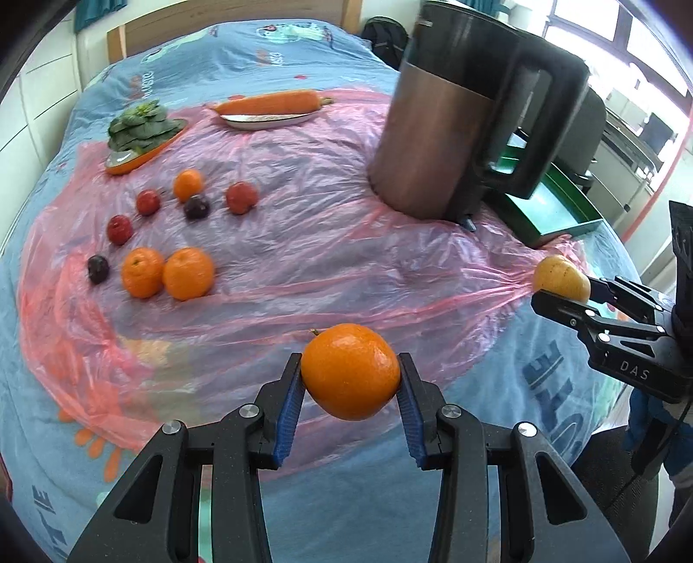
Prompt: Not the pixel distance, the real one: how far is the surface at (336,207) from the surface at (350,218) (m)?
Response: 0.021 metres

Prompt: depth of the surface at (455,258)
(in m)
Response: 0.234 metres

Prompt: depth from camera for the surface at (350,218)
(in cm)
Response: 25.2 centimetres

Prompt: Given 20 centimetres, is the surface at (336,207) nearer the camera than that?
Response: no

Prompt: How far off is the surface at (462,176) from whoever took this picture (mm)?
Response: 231 millimetres

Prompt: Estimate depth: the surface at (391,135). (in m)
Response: 0.246 metres

